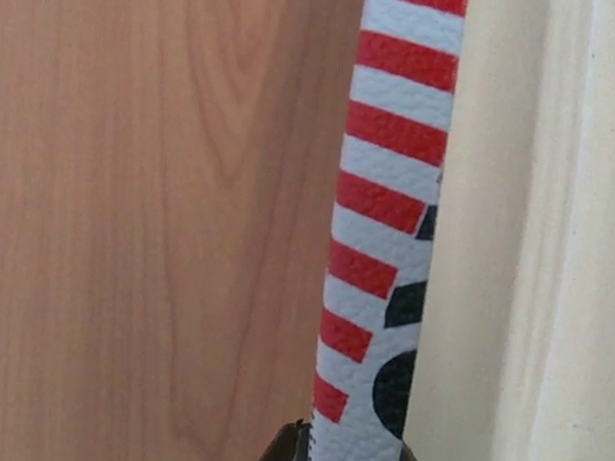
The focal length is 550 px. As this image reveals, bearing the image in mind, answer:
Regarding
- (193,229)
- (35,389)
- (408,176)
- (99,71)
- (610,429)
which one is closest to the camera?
(408,176)

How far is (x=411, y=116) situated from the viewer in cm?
6.1

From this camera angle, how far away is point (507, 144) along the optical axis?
129 millimetres

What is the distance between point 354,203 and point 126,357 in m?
0.16

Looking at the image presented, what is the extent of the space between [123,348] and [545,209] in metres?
0.15

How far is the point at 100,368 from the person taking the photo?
0.21 metres

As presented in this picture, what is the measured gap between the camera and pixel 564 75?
124mm

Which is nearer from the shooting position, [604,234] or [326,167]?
[604,234]

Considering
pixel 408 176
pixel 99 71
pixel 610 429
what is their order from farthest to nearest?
pixel 99 71 > pixel 610 429 > pixel 408 176

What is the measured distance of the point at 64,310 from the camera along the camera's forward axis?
0.22 metres

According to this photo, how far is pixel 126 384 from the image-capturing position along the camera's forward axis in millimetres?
202

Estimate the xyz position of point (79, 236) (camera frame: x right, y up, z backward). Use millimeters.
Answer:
(-86, -2, -213)

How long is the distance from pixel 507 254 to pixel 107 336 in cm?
14.8

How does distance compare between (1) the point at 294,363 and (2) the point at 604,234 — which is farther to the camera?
(1) the point at 294,363

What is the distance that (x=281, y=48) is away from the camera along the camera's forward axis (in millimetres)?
168

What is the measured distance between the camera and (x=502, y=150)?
0.423 ft

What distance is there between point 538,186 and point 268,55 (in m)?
0.09

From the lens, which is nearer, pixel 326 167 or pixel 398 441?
pixel 398 441

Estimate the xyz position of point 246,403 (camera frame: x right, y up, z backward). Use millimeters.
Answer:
(-19, -56, -175)

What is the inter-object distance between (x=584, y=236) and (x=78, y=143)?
0.583ft

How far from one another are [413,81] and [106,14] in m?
0.18

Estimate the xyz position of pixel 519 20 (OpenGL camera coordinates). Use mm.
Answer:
(50, 49, -128)

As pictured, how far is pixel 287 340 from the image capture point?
0.17 meters
